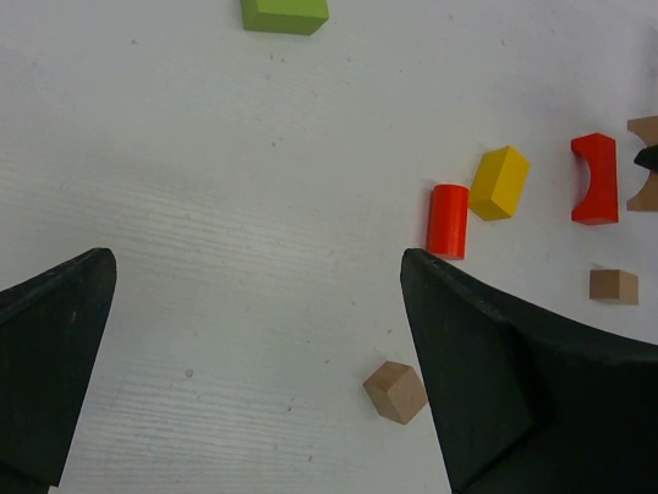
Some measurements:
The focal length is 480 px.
**Shove the green block @ (278, 5) toward the red cylinder @ (447, 237): does it go right or left in this picture?**
right

**Suppose the green block @ (278, 5) is centered in the frame; which way should the camera turn to center the red cylinder @ (447, 237) instead, left or right?**
right

**If a banner gradually covered the image from the top down, which of the green block @ (278, 5) or the red cylinder @ (447, 237) would be hidden first?**
the green block

**In the camera's view, which direction should the gripper travel to reach the brown cube @ (395, 389), right or left?**
right

**Assuming grippers parked at each side edge of the image and the closer one picks things up, will the right gripper pick up the yellow block @ (498, 185)?**
yes

